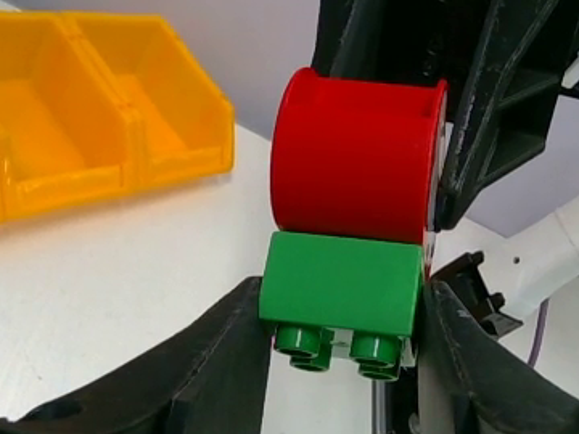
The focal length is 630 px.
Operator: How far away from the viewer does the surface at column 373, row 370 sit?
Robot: 0.133 m.
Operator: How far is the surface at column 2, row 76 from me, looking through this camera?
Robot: 0.607 m.
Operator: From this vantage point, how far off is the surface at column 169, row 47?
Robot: 0.670 m.
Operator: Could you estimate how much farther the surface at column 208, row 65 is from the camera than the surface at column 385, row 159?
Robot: 0.664 m.
